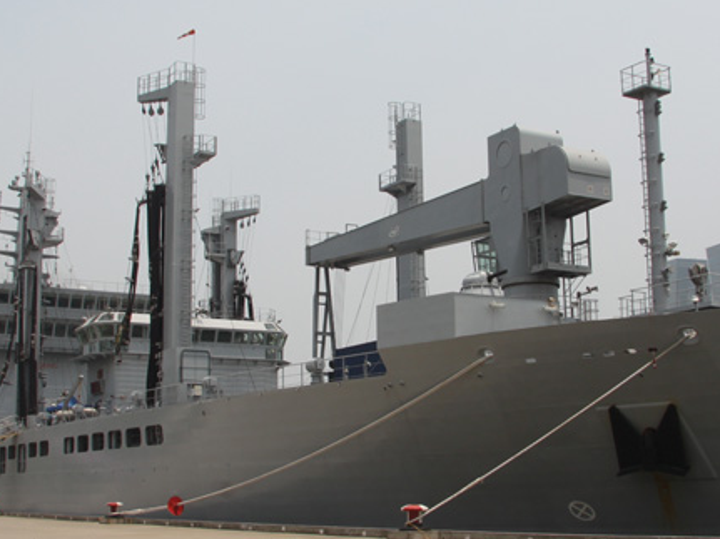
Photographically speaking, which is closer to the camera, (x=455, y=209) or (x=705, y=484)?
(x=705, y=484)

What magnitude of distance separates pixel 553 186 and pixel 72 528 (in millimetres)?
12567

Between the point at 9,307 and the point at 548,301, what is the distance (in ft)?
81.5

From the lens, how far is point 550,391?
14.9 m

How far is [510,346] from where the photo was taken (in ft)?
49.6

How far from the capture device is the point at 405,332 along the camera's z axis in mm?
17752

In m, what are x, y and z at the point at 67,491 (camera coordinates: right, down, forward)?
(-8.47, 6.51, 28.97)

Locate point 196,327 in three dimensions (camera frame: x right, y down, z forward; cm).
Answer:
(-515, 188, 3138)

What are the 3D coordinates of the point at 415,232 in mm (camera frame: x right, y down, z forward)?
(1215, -792, 21047)

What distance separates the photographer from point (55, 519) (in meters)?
26.4

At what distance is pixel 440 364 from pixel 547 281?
138 inches

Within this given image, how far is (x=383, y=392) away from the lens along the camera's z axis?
1709 centimetres

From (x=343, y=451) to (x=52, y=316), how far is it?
73.6 ft

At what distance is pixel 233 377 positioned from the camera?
3153 centimetres

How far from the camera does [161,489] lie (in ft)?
79.0

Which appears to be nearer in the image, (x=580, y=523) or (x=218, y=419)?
(x=580, y=523)

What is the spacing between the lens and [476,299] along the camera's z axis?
1737 cm

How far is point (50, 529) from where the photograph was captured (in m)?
20.9

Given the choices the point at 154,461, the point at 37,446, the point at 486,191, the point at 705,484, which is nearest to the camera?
the point at 705,484

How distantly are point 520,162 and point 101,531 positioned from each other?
428 inches

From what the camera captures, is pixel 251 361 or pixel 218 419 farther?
pixel 251 361

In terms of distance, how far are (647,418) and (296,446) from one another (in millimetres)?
7698

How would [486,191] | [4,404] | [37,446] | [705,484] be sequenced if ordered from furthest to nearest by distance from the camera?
1. [4,404]
2. [37,446]
3. [486,191]
4. [705,484]
